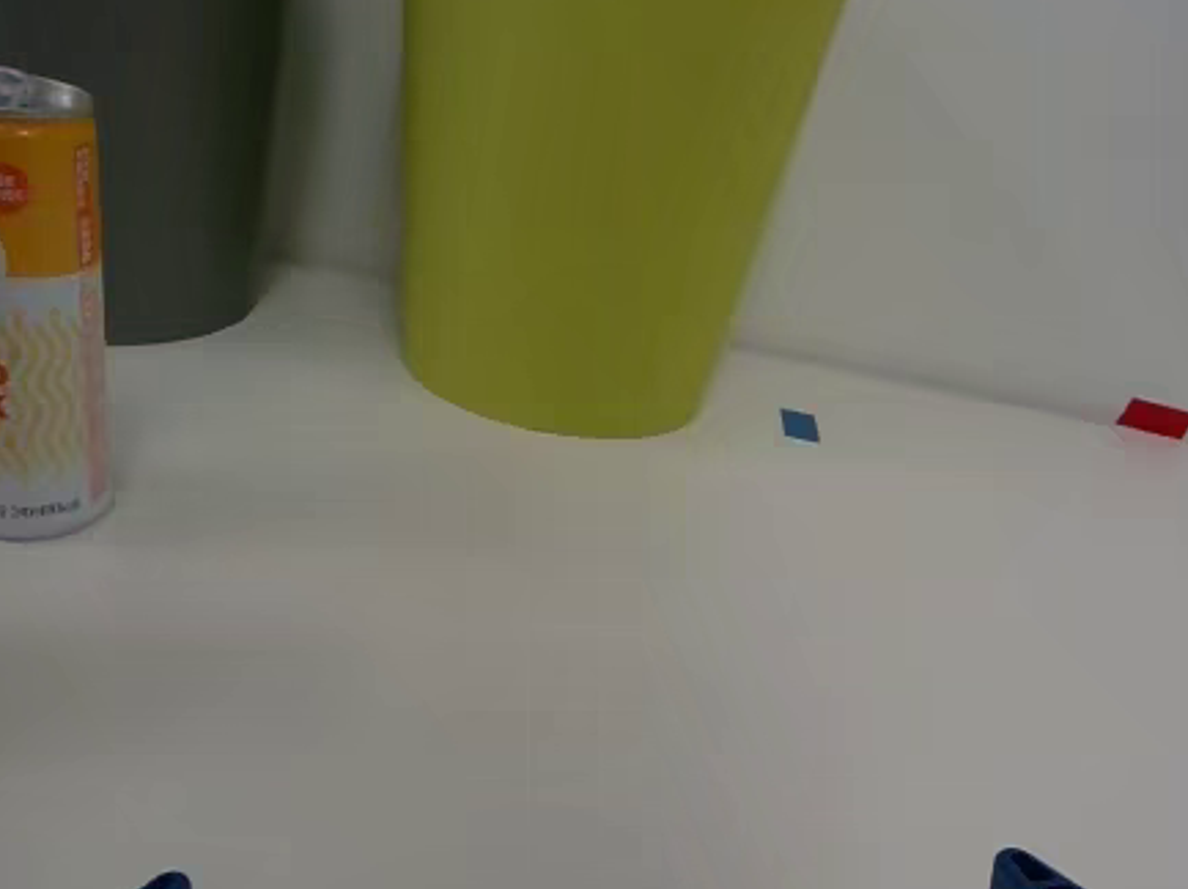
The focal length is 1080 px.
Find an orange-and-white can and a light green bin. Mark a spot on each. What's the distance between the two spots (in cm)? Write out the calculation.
Orange-and-white can: at (15, 305), depth ≈ 30.4 cm
Light green bin: at (613, 127), depth ≈ 41.8 cm
Offset across the image ≈ 19.8 cm
Depth offset = 41.8 − 30.4 = 11.4 cm
Distance = √(offset across the image² + depth offset²) = √(19.8² + 11.4²) = 22.8 cm
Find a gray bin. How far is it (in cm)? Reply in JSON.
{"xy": [111, 31], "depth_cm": 41.5}
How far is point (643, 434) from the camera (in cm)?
51.4
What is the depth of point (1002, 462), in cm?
57.9
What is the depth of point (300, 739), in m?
0.297
